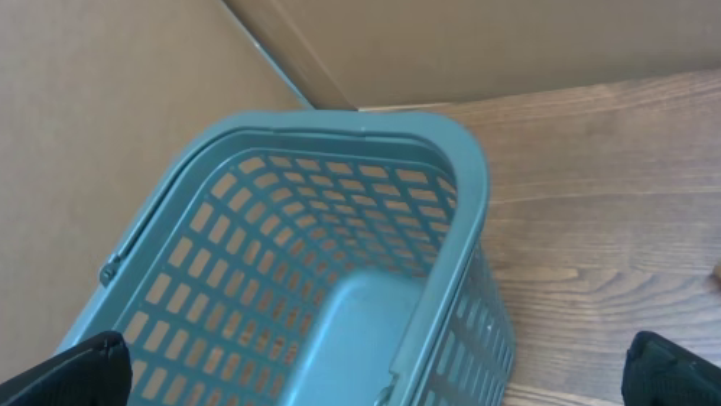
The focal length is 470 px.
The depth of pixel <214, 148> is 17.3in.
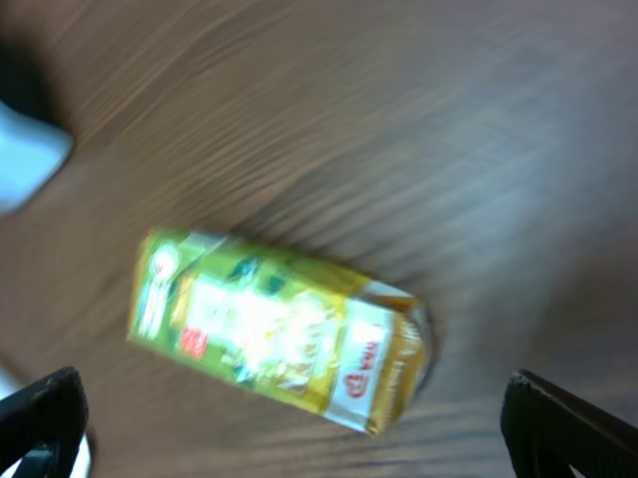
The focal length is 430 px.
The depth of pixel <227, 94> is 9.1in.
